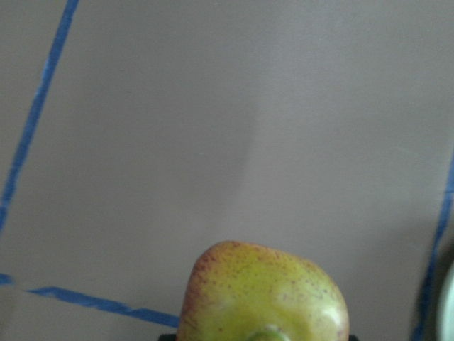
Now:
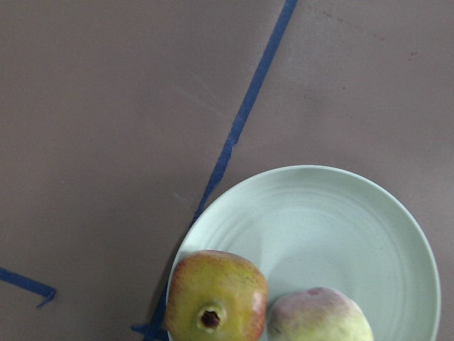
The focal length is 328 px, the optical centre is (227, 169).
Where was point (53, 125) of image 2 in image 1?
[295, 196]
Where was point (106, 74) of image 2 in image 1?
[332, 143]
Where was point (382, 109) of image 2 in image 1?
out of view
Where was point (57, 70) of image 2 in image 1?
[290, 146]
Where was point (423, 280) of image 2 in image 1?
out of view
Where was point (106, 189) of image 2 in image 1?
[351, 248]
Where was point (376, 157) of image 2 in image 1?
out of view
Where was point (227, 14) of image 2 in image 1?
[424, 75]
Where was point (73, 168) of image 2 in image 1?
[319, 233]
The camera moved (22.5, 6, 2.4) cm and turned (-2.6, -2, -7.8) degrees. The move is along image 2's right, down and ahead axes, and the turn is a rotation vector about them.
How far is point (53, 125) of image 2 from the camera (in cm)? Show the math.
Match in image 1: (295, 196)
Lens distortion: small
Corrected for the turn = (295, 196) rotated by (2.6, 2, 7.8) degrees = (303, 191)
Parallax in x = 303 − 53 = 250 px
Pixels from centre = 303 − 227 = 76 px
Depth = (focal length × move right − pixels from centre × move ahead) / parallax = (328 × 22.5 − 76 × 2.4) / 250 = (7380 − 182.4) / 250 = 7197.6 / 250 = 28.8 cm
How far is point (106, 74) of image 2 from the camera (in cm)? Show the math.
Match in image 1: (332, 143)
Lens distortion: small
Corrected for the turn = (332, 143) rotated by (2.6, 2, 7.8) degrees = (349, 143)
Parallax in x = 349 − 106 = 243 px
Pixels from centre = 349 − 227 = 122 px
Depth = (focal length × move right − pixels from centre × move ahead) / parallax = (328 × 22.5 − 122 × 2.4) / 243 = (7380 − 292.8) / 243 = 7087.2 / 243 = 29.2 cm
